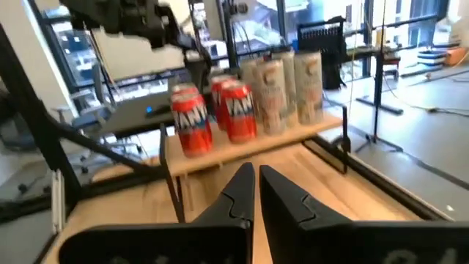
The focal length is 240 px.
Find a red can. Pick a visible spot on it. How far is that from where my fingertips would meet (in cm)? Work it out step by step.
Where the fingertips would meet: at (261, 173), depth ≈ 10.9 cm
Red can: at (189, 108), depth ≈ 43.9 cm
Forward = object depth - fingertip depth = 43.9 - 10.9 = 33.0 cm
Right of the fingertips ≈ -10.2 cm
Down from the fingertips ≈ -6.2 cm
Distance = sqrt(forward^2 + right^2 + down^2) = sqrt(33.0^2 + (-10.2)^2 + (-6.2)^2) = 35.1 cm
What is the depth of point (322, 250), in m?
0.048
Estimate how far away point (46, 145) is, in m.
0.597
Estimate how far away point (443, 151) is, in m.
2.036
